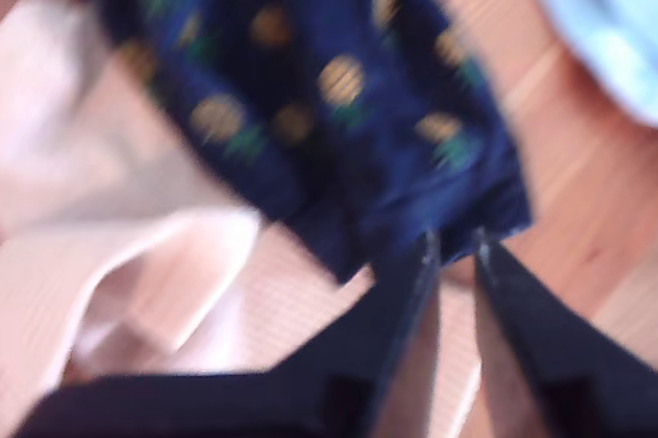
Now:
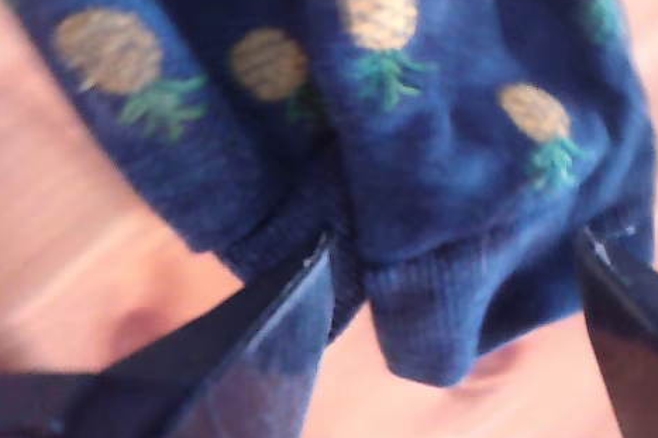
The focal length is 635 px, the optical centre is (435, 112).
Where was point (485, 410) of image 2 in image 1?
[444, 331]
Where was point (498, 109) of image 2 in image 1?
[415, 128]
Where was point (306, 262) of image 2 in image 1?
on the gripper
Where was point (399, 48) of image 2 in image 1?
[351, 100]
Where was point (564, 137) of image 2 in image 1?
[448, 138]
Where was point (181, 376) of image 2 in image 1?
on the gripper
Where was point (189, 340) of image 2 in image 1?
on the gripper
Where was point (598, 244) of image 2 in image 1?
on the gripper
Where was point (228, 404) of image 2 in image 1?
on the gripper
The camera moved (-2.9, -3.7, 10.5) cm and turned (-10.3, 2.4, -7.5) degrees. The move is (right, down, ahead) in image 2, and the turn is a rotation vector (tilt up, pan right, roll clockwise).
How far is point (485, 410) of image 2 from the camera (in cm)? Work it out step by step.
Same point in image 1: (444, 331)
Lens distortion: small
With the camera's turn undone = (444, 331) rotated by (10.3, -2.4, 7.5) degrees = (397, 208)
Disparity in y = 208 − 410 = -202 px
Pixels from centre = 208 − 112 = 96 px
Depth = (focal length × move down − pixels from centre × move ahead) / disparity = (635 × (-3.7) − 96 × 10.5) / (-202) = (-2349.5 − 1008) / (-202) = -3357.5 / (-202) = 16.6 cm
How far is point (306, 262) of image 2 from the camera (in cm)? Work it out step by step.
Same point in image 1: it moves with the camera, so can't triangulate
Depth by eye ≈ 11.5 cm
